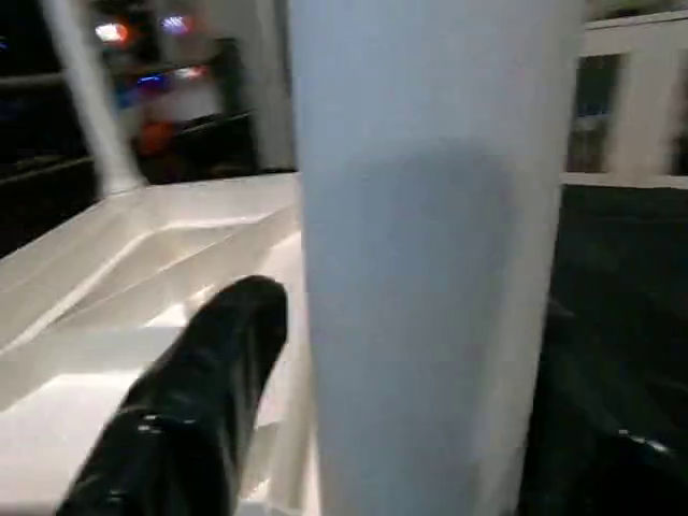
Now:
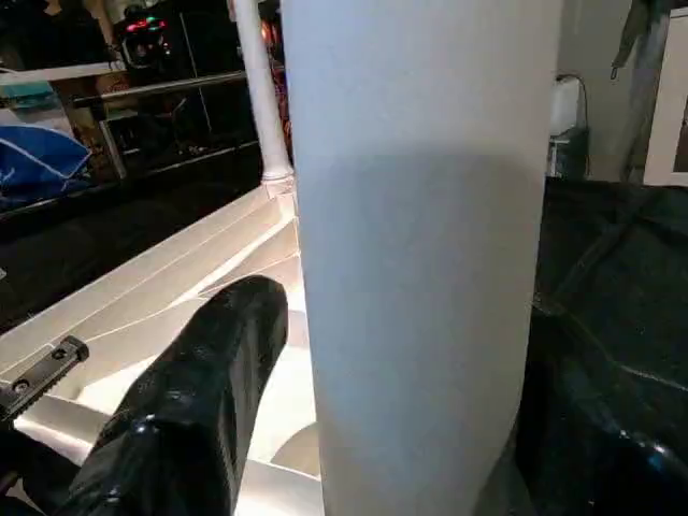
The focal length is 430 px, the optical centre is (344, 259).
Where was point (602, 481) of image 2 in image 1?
on the gripper
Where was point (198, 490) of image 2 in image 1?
on the gripper
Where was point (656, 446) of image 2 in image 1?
on the gripper
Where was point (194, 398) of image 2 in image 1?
on the gripper
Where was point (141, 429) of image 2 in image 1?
on the gripper
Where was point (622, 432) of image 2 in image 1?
on the gripper
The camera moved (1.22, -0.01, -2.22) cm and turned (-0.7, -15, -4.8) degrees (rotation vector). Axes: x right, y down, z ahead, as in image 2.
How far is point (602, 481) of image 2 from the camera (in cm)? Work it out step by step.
Match in image 1: it moves with the camera, so can't triangulate
Depth ≈ 5.6 cm
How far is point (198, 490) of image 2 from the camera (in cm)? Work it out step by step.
Match in image 1: it moves with the camera, so can't triangulate
Depth ≈ 5.5 cm
